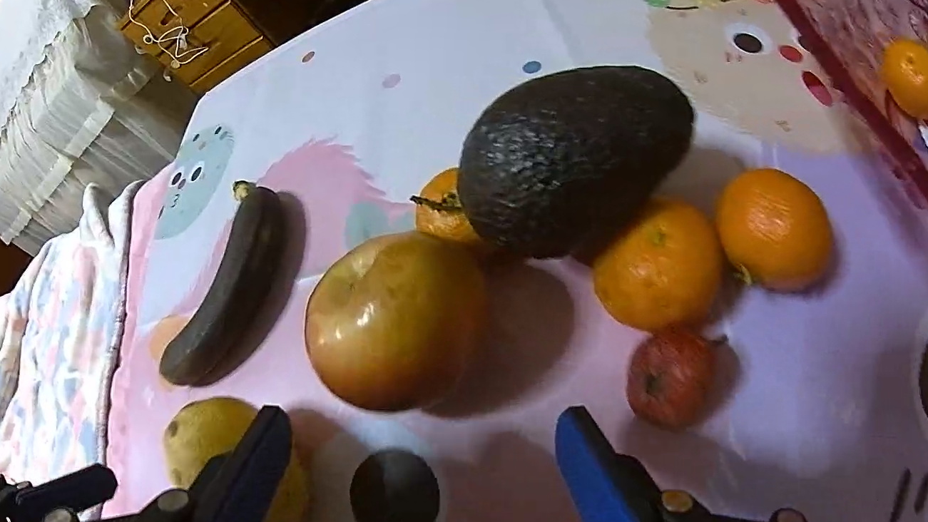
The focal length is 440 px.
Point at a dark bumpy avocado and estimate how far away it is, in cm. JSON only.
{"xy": [562, 160], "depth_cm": 11.2}
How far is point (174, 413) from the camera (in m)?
0.239
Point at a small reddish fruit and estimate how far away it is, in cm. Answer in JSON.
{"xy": [672, 363], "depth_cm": 11.4}
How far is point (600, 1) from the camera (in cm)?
20.7
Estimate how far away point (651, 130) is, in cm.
10.5
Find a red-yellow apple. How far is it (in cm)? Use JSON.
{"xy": [395, 317], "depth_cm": 12.4}
